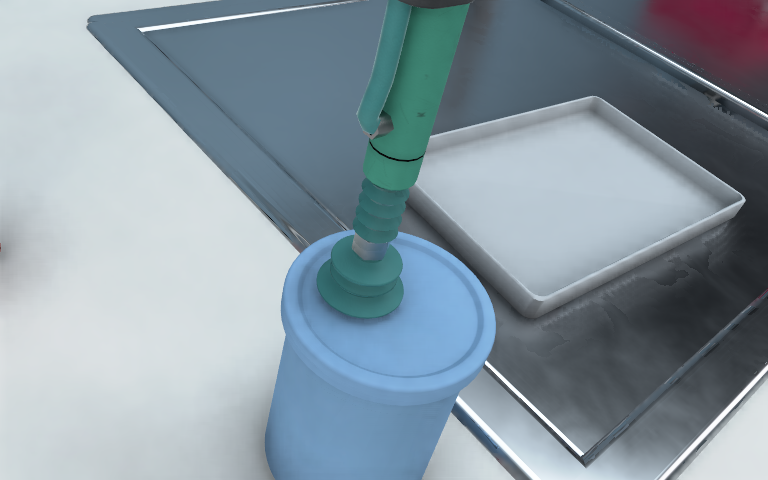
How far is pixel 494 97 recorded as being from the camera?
59.8 centimetres

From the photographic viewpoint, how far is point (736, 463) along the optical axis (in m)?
0.35

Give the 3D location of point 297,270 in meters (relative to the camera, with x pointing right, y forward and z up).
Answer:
(-0.032, 0.249, -0.011)

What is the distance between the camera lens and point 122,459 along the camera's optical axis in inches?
11.22

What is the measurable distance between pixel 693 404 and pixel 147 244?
12.51 inches

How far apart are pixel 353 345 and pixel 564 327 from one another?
20.6 centimetres

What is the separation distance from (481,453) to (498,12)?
22.20 inches

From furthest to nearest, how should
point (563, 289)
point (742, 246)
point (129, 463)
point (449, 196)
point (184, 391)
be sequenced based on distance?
point (742, 246)
point (449, 196)
point (563, 289)
point (184, 391)
point (129, 463)

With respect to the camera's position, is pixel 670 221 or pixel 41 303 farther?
pixel 670 221

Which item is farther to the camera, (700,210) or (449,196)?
(700,210)

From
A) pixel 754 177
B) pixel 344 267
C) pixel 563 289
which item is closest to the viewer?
pixel 344 267

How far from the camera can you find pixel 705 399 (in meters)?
0.38

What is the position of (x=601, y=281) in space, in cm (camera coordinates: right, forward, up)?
(13.9, 42.7, -2.6)

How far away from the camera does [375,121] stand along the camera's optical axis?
0.19 metres

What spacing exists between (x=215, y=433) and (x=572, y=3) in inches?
26.57

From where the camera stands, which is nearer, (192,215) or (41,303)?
(41,303)

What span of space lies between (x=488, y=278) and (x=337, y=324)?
0.19 m

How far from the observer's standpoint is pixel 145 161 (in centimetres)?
43.4

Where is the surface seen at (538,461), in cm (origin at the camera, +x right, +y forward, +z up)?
(7.4, 32.2, -10.6)

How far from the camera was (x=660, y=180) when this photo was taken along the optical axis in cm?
54.8

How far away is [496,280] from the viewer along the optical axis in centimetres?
40.5

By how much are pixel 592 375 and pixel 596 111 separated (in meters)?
0.31

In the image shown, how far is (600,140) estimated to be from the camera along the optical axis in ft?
1.89
